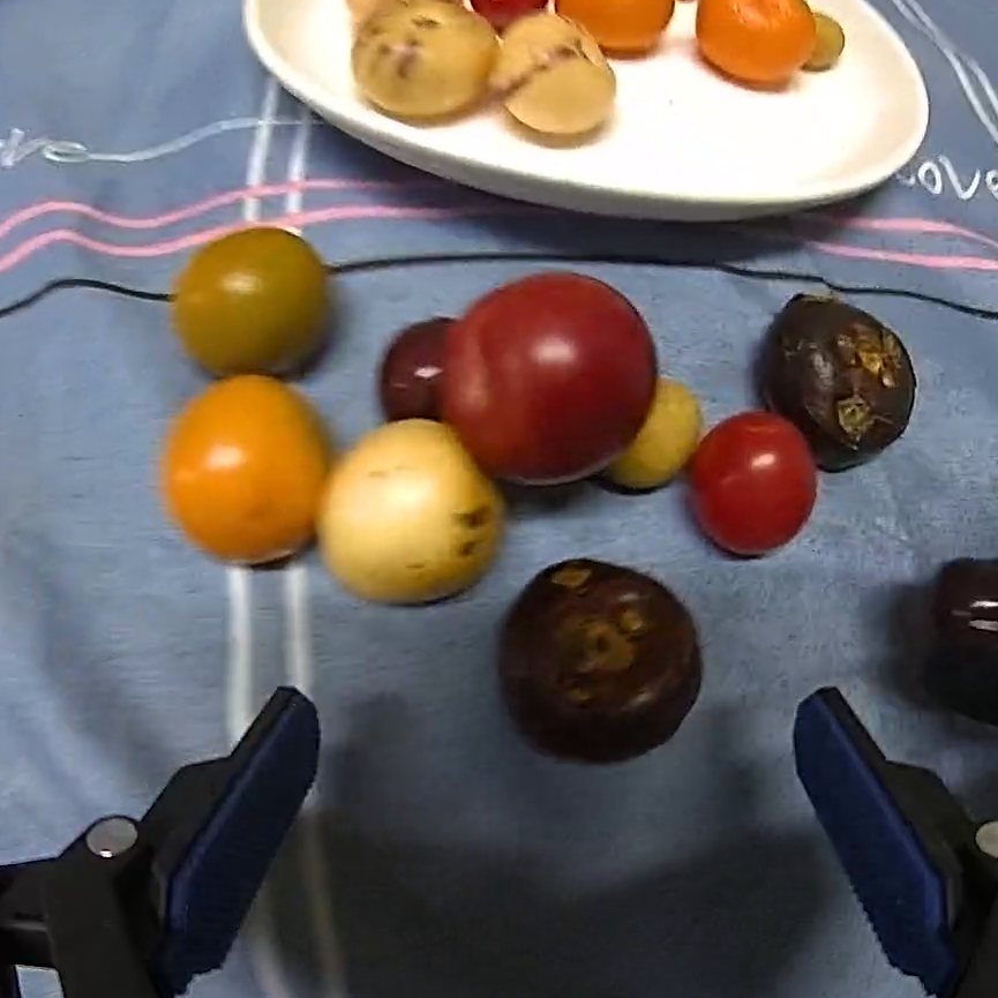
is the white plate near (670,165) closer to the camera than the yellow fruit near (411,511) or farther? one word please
farther
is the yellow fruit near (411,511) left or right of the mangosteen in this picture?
left
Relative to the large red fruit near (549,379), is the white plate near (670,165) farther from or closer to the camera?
farther
